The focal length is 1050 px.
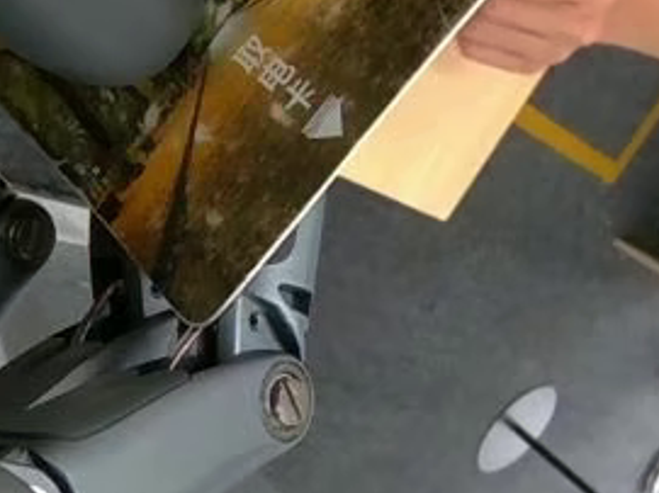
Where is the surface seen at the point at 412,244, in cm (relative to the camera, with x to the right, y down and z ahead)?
(15.9, -0.7, 217.3)

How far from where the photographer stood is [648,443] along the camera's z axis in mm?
3680

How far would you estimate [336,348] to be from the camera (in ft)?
7.190

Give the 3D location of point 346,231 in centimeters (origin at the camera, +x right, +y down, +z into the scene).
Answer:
(2.6, -2.9, 200.2)

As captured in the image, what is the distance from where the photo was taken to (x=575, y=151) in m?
2.406

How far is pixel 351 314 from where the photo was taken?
2163 millimetres

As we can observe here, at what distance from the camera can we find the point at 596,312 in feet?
9.542

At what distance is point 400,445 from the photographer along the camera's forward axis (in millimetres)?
2590

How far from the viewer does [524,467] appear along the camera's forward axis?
10.254ft

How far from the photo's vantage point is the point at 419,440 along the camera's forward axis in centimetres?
264.1

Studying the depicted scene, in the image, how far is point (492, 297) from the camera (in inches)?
98.69
